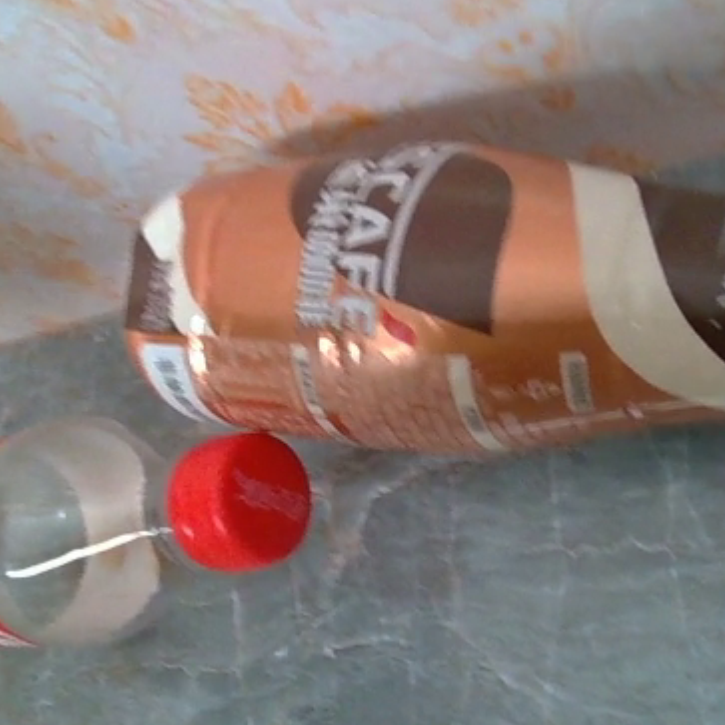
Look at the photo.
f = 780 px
(1) Does this frame include the brown bottle? Return a boolean.
Solution: true
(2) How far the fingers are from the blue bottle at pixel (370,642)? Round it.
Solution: I can't see the blue bottle here.
(3) Give a pixel on a small bottle, and its distance along the optical axis in centimetres.
Solution: (58,548), 20 cm
